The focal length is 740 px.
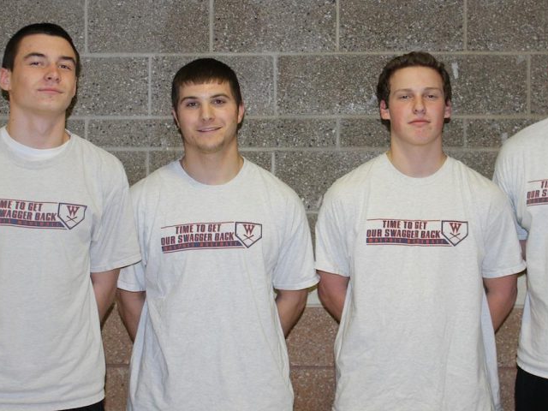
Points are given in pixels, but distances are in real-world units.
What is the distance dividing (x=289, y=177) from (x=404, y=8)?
894mm

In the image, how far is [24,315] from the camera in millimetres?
2413

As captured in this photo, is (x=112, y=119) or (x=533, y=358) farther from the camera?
(x=112, y=119)

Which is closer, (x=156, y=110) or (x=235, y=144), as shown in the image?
(x=235, y=144)

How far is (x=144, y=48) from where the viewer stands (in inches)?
130

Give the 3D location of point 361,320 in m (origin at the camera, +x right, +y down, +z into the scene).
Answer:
(0.30, 0.39, 2.51)

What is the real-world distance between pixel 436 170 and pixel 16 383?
1581 millimetres

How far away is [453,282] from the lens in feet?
8.20

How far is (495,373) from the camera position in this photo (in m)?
2.61

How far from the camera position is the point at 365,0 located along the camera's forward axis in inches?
126

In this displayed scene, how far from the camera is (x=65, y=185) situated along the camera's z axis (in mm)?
2504

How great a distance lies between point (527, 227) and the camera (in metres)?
2.63

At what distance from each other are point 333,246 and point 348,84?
90cm

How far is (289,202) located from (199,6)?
1.14 meters

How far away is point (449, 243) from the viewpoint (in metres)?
2.50

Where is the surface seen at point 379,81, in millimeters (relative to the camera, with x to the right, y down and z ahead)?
(405, -474, 2805)

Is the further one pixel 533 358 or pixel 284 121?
pixel 284 121

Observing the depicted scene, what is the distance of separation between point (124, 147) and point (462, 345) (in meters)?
1.73

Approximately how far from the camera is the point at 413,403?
8.02ft

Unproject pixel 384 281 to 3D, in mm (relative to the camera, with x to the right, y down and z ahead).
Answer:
(377, 259, 2507)

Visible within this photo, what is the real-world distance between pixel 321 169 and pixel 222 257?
2.94 ft
